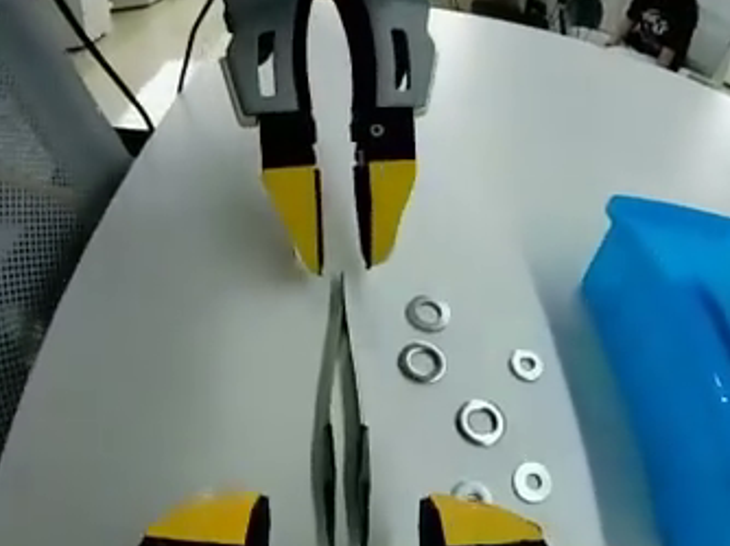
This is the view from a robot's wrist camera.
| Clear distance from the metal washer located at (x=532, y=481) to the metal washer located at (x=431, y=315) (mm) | 67 |
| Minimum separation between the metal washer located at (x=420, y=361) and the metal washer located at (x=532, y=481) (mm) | 47 |
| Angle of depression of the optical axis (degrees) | 45 |
